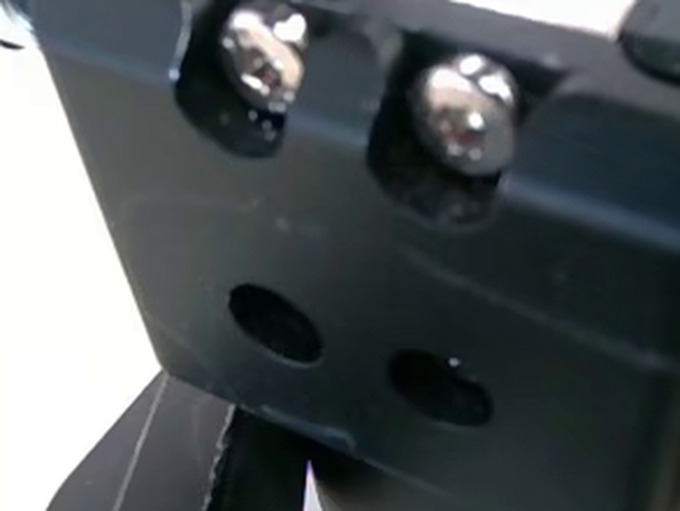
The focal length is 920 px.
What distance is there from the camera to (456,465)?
0.06 metres

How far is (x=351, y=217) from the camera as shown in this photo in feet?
0.17

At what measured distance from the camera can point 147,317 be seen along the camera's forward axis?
6.6 centimetres

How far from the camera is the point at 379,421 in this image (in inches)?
2.36

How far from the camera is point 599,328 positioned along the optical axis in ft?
0.16

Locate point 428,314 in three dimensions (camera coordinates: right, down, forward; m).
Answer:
(0.005, 0.003, 0.052)

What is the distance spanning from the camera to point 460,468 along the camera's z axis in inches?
2.32

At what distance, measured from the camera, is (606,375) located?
1.94 inches

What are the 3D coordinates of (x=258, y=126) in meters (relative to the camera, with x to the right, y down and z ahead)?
(-0.005, -0.007, 0.054)

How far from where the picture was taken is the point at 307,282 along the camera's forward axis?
0.181ft

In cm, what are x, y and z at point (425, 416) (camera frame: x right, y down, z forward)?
(0.5, 1.0, 5.7)

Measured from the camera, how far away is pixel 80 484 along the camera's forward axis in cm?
6.8
